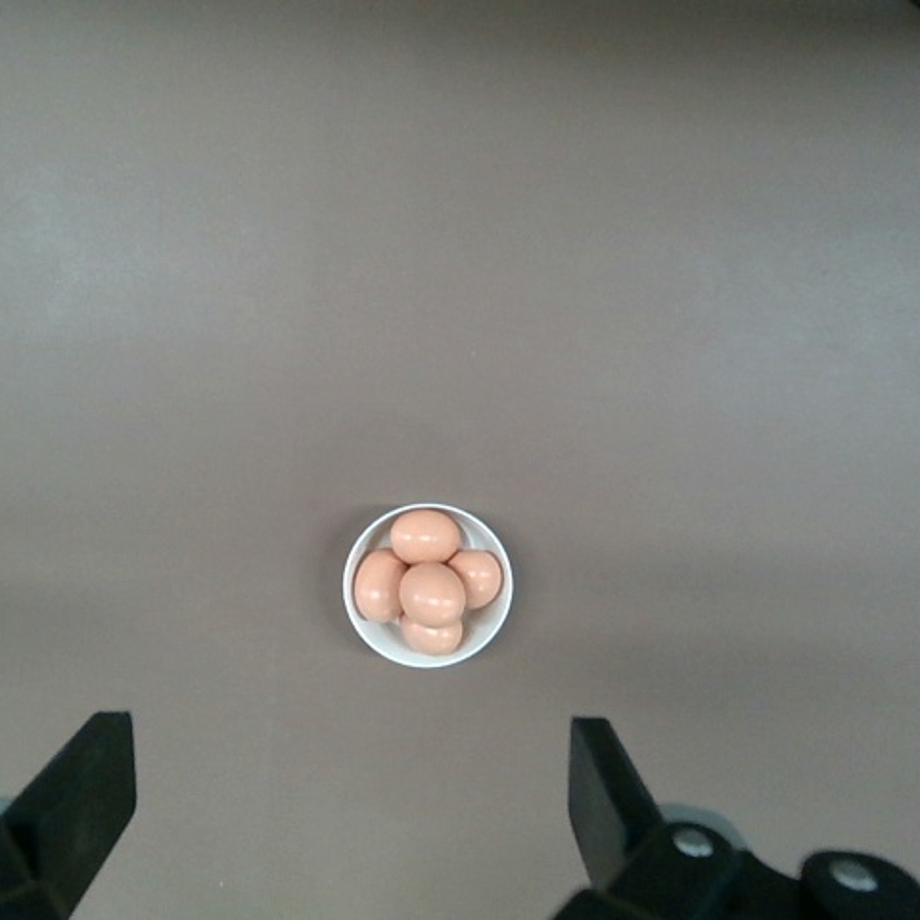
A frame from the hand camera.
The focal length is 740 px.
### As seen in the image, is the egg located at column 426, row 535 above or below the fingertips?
above

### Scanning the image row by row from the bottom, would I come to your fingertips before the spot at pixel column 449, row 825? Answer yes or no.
no

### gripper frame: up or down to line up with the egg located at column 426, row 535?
down

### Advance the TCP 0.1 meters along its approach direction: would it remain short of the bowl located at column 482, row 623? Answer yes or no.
yes

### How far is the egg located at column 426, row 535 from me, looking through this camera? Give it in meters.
0.521 meters

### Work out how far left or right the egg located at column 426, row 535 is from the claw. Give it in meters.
right 0.028 meters

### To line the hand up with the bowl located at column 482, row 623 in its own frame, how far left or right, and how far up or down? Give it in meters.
right 0.069 meters and down 0.099 meters

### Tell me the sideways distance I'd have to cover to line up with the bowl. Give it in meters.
right 0.069 meters

